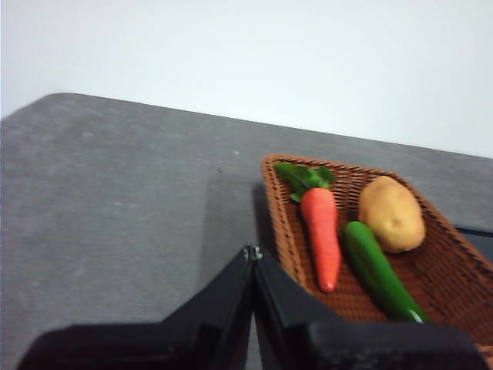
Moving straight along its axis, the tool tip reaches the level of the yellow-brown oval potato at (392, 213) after 214 mm.
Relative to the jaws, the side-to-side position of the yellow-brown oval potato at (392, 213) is 145 mm right.
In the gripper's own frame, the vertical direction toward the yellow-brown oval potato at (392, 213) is down.
